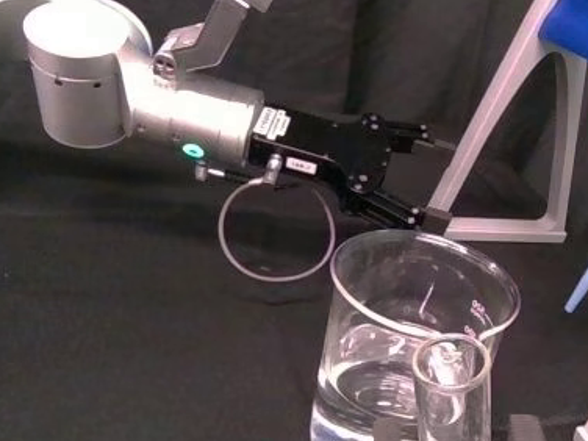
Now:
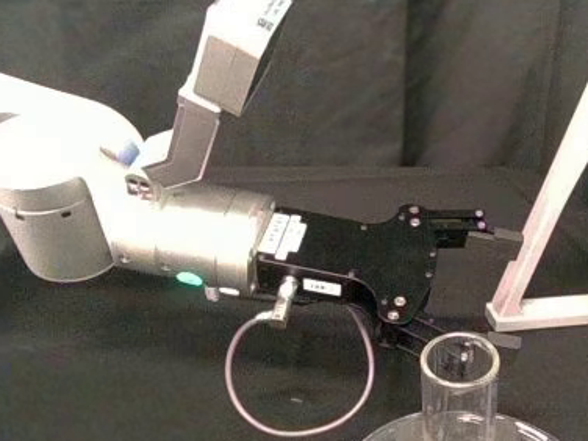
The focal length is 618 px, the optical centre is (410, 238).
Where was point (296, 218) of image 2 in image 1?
[282, 112]
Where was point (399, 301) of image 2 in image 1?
[363, 178]
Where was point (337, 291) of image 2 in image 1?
[312, 170]
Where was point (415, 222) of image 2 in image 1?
[374, 126]
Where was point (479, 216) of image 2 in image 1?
[423, 129]
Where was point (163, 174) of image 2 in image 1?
[188, 57]
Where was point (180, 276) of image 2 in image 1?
[186, 147]
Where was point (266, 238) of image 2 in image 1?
[259, 123]
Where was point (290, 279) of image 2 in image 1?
[276, 156]
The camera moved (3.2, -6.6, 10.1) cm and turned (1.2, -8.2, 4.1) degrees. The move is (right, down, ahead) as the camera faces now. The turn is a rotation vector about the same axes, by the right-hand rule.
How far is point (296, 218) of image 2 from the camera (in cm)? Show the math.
Match in image 1: (282, 112)
Lens distortion: small
Corrected for the turn = (282, 112) rotated by (-1.2, 8.2, -4.1) degrees = (364, 134)
Parallax in y = 134 − 218 = -84 px
Pixels from centre = 134 − 238 = -104 px
Depth = (focal length × move down − pixels from centre × move ahead) ÷ parallax = (618 × (-6.6) − (-104) × 10.1) ÷ (-84) = (-4078.8 − (-1050.4)) ÷ (-84) = -3028.4 ÷ (-84) = 36.1 cm
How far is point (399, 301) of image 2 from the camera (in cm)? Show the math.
Match in image 1: (363, 178)
Lens distortion: small
Corrected for the turn = (363, 178) rotated by (-1.2, 8.2, -4.1) degrees = (448, 191)
Parallax in y = 191 − 301 = -110 px
Pixels from centre = 191 − 238 = -47 px
Depth = (focal length × move down − pixels from centre × move ahead) ÷ parallax = (618 × (-6.6) − (-47) × 10.1) ÷ (-110) = (-4078.8 − (-474.7)) ÷ (-110) = -3604.1 ÷ (-110) = 32.8 cm
